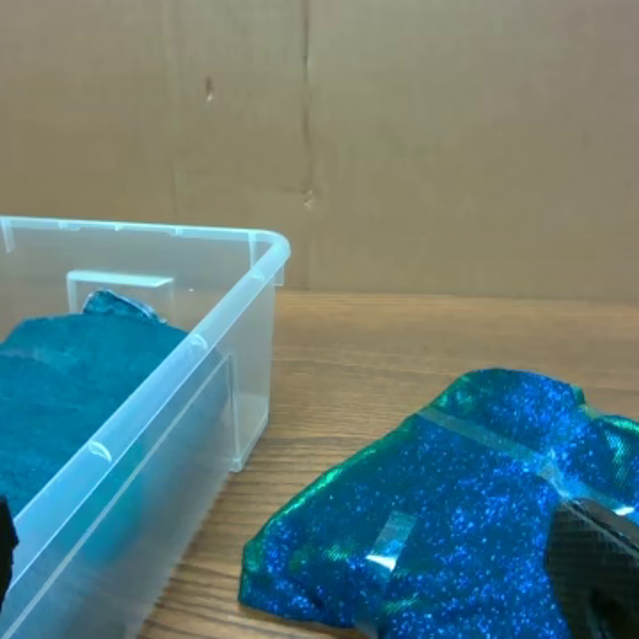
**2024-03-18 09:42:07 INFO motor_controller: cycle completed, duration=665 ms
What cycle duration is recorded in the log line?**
The recorded cycle duration is 665 ms.

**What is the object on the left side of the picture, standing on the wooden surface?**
A clear plastic bin

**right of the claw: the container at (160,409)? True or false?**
false

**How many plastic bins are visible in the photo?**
There is one plastic bin visible.

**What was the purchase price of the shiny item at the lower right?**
The price of that item cannot be determined from the photo.

